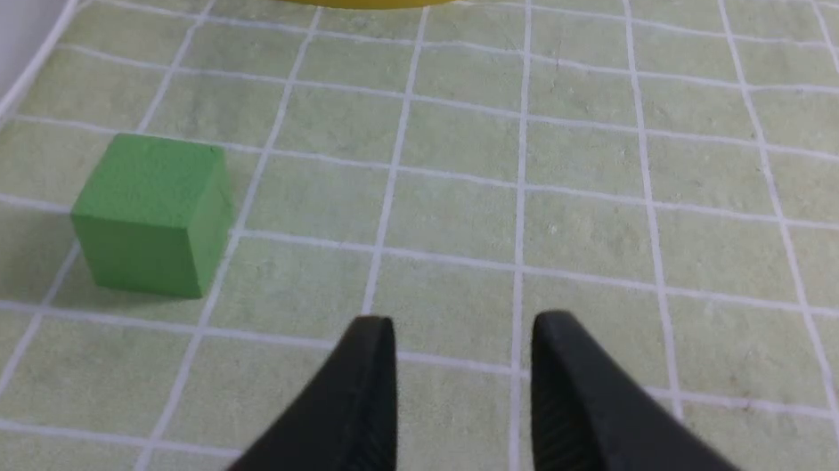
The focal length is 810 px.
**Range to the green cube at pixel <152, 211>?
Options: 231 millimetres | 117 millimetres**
231 millimetres

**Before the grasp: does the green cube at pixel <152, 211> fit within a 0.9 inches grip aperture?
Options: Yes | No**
No

